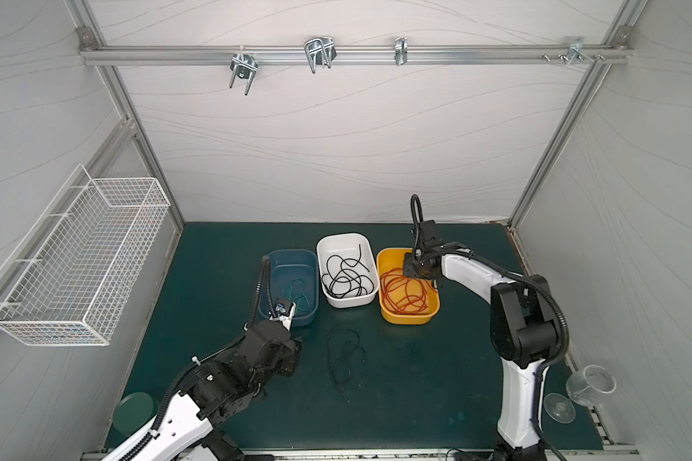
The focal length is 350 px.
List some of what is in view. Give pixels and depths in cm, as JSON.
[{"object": "black cable", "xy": [333, 356], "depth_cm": 93.9}, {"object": "clear glass jar", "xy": [578, 387], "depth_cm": 73.2}, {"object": "wine glass", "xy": [558, 407], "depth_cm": 83.5}]
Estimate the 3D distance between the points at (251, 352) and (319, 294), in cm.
43.8
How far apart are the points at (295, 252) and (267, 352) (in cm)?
55.2
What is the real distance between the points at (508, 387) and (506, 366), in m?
0.06
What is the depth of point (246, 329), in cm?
55.6
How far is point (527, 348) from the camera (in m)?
0.56
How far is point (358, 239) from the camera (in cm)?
111.8
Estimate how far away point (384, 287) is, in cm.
106.5
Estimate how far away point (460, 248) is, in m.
0.76
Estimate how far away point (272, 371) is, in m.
0.57
